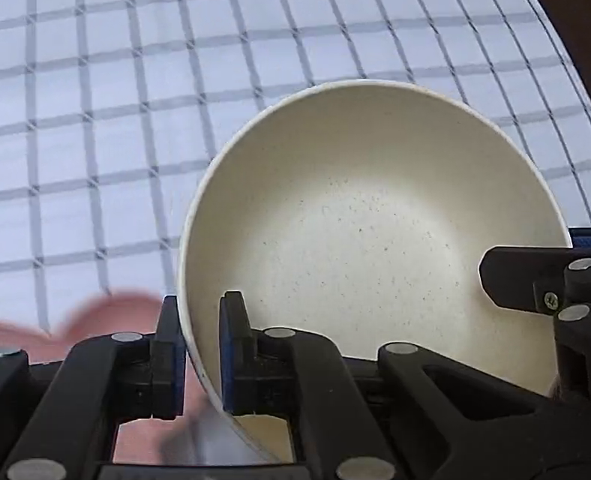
Assess if point [381, 449] is at a larger distance from the camera than point [152, 261].
Answer: nope
distance camera point [291, 127]
I need it in cm. Tell me briefly.
Answer: 15.8 centimetres from the camera.
which one closer to camera, point [0, 69] or point [451, 129]? Answer in a sentence.
Answer: Point [451, 129] is closer to the camera.
Estimate the true distance between point [484, 439] and point [451, 129]. I need it in cm. Answer in a sentence.
Answer: My estimate is 11.1 centimetres.
Distance to point [3, 257] exceeds distance to point [484, 439] by how much, in cm? Tell me briefly.
Answer: By about 23.5 centimetres.
What's the distance between point [3, 257] and point [0, 69], in cm? Answer in a sentence.
Answer: I'd say 14.0 centimetres.
